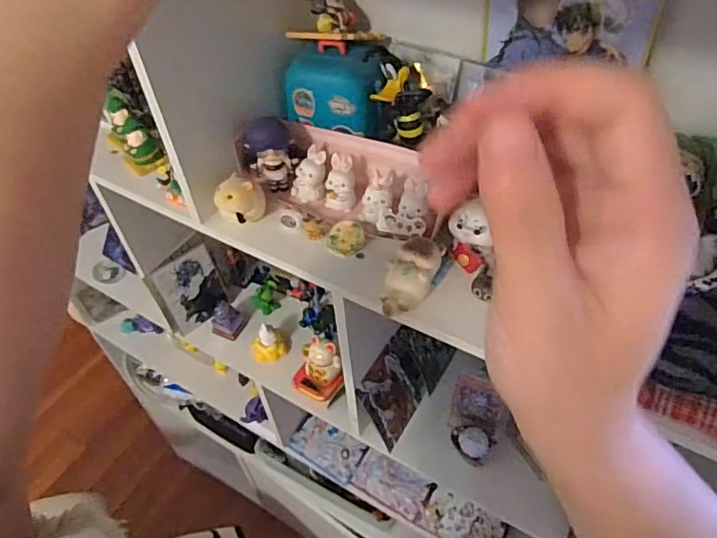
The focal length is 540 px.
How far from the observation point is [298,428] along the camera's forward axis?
0.958 m

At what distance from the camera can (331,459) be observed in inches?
36.13

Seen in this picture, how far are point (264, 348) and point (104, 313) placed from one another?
0.546m

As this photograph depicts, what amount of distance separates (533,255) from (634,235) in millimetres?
27

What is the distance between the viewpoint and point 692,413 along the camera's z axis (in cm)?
35.4

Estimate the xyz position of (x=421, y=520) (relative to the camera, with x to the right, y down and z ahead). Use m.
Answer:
(0.100, 0.398, 0.857)

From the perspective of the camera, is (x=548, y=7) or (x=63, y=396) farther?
(x=63, y=396)

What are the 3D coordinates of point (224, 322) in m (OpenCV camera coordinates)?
(-0.195, 0.079, 0.793)

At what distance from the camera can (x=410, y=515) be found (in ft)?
2.833

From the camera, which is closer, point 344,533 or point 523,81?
point 523,81

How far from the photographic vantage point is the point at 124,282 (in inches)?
36.56

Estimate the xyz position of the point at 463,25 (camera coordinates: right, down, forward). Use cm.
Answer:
(9.5, -22.1, 49.2)

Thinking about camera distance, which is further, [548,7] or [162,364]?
[162,364]

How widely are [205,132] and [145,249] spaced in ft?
0.750

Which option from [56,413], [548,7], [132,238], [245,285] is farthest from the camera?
[56,413]

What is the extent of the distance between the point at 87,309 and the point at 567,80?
1.157m

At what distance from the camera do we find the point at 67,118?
0.369ft

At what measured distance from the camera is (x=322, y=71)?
533 mm

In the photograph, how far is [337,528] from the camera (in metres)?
1.140

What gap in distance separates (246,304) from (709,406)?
636 millimetres

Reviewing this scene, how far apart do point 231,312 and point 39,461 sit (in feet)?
4.235

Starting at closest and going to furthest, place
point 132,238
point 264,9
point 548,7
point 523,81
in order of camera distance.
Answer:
point 523,81, point 548,7, point 264,9, point 132,238

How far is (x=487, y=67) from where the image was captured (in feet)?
1.638
